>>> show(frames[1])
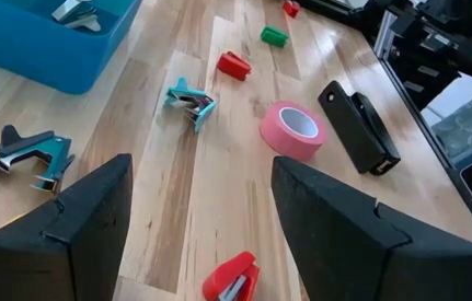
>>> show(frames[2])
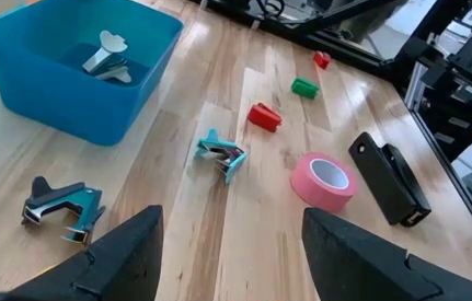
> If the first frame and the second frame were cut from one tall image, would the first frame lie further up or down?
Down.
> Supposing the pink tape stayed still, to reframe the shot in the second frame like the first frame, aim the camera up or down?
Down.
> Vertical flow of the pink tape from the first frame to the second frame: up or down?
Down.
